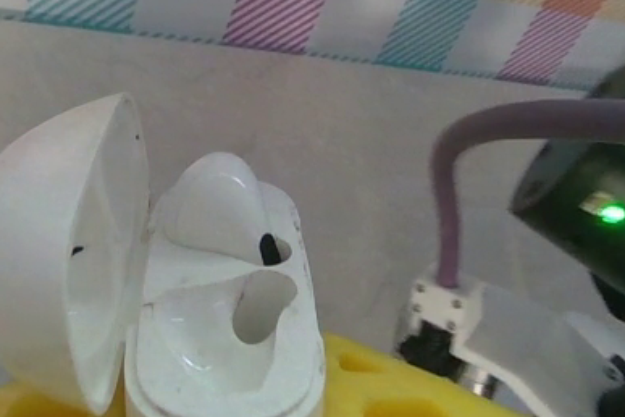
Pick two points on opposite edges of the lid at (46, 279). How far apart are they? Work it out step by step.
True span ≈ 2.9 cm
Opposite edges: (39, 390), (57, 117)
Span in the image = √((57 − 39)² + (390 − 117)²) = 274 px
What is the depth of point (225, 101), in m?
0.492
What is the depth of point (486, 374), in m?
0.227
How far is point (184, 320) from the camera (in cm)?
6.5
